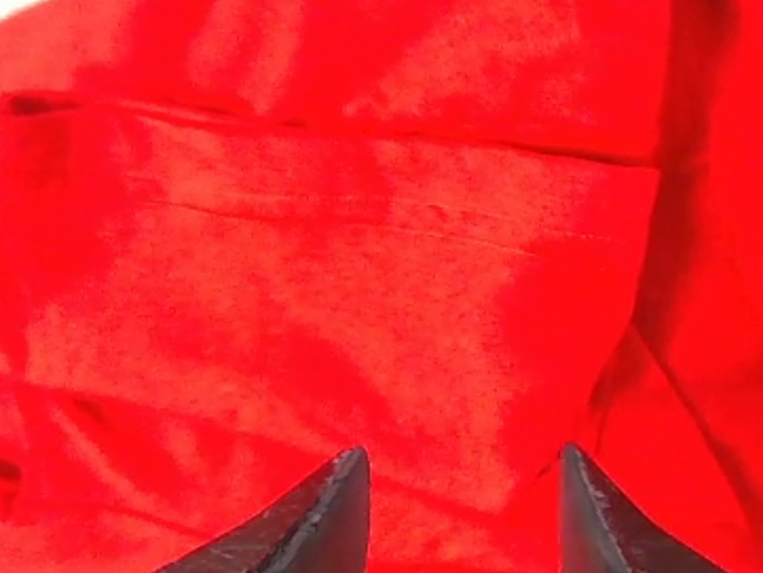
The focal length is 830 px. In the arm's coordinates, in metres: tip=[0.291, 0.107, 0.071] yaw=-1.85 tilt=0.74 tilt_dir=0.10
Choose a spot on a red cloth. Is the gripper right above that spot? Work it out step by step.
Red cloth: at (457, 172)
Where the gripper would land: (533, 412)
Gap right in the image ≈ -0.018 m
Gap up in the image ≈ 0.054 m
Image right, in the arm's axes = (cos(yaw), sin(yaw)) = (cos(-1.85), sin(-1.85)) = (-0.276, -0.961)
Image up, in the arm's axes = (-sin(yaw), cos(yaw)) = (0.961, -0.276)
Move = gap right * image right + gap up * image up = -0.018 * (-0.276, -0.961) + 0.054 * (0.961, -0.276) = (0.057, 0.002) m
Goal = tip + move = (0.291, 0.107) + (0.057, 0.002) = (0.348, 0.109) m
Distance to move = sqrt(0.057^2 + 0.002^2) = 0.057 m
Lined up (within 0.02 m)? 0.057 >= 0.02, so no
